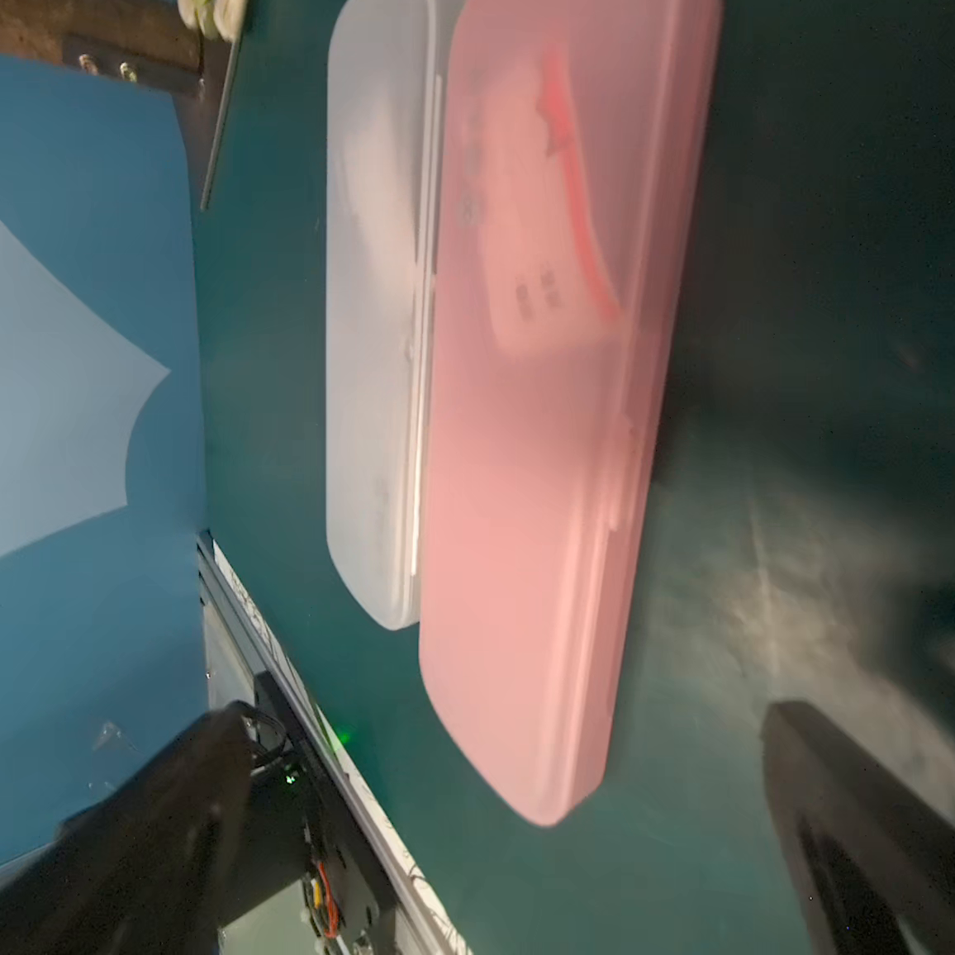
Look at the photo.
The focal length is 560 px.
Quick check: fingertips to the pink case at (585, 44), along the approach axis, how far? 81 mm
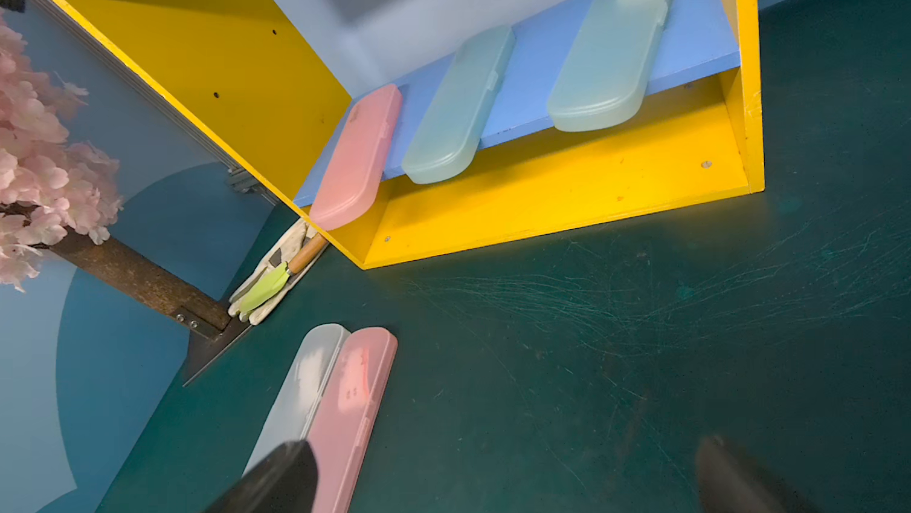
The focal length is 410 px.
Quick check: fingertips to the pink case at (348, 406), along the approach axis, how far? 257 mm
